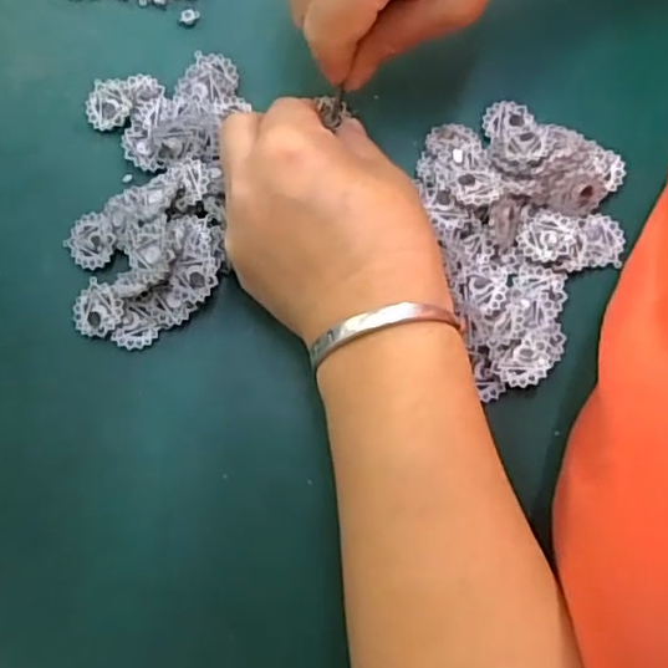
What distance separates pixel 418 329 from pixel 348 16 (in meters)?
0.116

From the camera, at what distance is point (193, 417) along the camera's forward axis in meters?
0.289

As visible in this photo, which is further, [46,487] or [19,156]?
[19,156]

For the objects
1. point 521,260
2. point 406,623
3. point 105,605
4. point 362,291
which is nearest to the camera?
point 406,623

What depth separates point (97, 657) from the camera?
265mm

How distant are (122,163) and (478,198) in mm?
156

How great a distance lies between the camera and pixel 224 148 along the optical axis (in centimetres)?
26.8

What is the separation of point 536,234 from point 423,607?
0.552 feet

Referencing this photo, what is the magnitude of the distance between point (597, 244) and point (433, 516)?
16.0cm

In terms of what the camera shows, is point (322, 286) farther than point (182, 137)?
No

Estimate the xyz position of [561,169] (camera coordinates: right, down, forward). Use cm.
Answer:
(9.5, -6.9, 30.0)

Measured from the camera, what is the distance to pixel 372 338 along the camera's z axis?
0.762ft

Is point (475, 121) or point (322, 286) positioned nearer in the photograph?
point (322, 286)

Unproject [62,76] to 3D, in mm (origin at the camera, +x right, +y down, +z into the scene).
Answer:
(-126, -120, 314)

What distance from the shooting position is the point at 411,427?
0.222m

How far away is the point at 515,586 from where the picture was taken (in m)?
0.207

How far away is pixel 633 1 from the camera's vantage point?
0.356 metres

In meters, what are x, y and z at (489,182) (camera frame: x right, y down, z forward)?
(0.064, -0.063, 0.295)

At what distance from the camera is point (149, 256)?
0.905 feet

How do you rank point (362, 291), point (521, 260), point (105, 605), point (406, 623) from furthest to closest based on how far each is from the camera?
point (521, 260) → point (105, 605) → point (362, 291) → point (406, 623)

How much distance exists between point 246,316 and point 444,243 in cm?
9.0

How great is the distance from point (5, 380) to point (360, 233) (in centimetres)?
16.2

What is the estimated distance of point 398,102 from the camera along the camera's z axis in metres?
0.325
